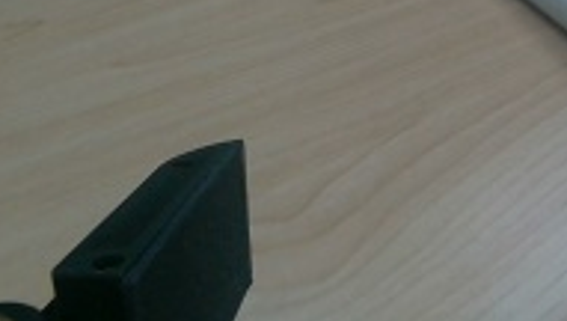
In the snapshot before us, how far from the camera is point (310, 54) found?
0.853ft

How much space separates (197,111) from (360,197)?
0.241 ft

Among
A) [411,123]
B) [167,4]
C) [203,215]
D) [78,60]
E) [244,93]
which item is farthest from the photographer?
[167,4]

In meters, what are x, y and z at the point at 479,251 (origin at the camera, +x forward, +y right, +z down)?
(0.181, 0.056, 0.026)

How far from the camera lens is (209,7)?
296mm

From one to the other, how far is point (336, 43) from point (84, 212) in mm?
116

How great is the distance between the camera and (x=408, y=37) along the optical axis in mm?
262

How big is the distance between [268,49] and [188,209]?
0.190 m

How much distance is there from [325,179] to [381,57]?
0.229 feet

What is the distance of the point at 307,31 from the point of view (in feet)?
0.898

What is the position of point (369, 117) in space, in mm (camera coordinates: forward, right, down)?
(229, 31, -15)

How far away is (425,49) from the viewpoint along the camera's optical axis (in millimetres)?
255

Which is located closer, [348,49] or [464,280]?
[464,280]

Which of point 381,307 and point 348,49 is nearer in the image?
point 381,307

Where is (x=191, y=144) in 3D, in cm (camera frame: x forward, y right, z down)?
(23.0, -3.0, -0.6)

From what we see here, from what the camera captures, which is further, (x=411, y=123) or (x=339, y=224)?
(x=411, y=123)

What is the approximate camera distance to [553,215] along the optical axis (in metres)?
0.186

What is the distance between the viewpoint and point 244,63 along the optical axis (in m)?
0.261

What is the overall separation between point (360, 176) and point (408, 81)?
0.053 m

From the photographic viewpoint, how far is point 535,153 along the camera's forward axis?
205mm

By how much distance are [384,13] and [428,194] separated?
0.109m

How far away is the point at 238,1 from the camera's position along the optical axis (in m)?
0.296

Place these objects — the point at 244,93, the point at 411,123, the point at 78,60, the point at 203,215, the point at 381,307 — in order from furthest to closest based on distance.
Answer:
the point at 78,60 → the point at 244,93 → the point at 411,123 → the point at 381,307 → the point at 203,215
